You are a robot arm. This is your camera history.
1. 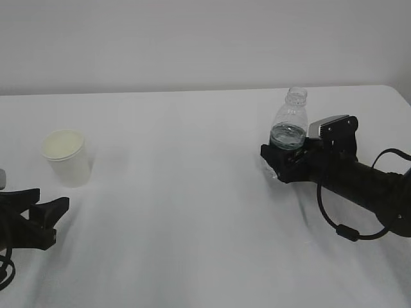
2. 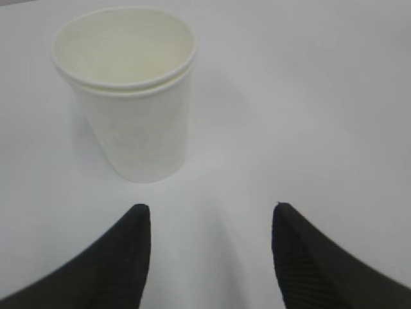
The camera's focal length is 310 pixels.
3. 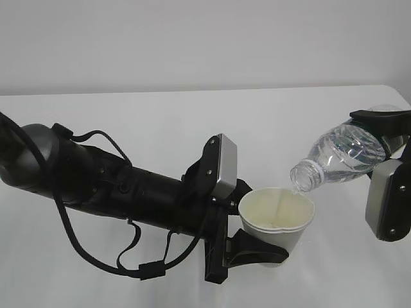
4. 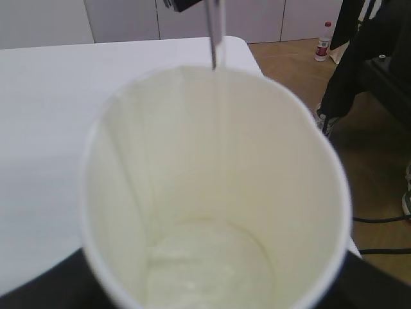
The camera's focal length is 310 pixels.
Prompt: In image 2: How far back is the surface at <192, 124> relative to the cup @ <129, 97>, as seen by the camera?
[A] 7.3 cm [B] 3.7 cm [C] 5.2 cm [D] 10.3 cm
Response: [D]

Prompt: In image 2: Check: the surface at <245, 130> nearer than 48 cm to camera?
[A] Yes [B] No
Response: [A]

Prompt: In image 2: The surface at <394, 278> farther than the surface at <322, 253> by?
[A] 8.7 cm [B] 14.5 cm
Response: [A]

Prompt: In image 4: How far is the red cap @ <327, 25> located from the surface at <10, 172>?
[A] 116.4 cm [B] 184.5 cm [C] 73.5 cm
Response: [B]

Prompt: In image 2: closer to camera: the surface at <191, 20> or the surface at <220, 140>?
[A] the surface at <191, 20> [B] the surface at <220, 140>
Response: [B]

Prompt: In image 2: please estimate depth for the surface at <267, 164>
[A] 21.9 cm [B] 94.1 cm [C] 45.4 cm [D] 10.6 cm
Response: [A]

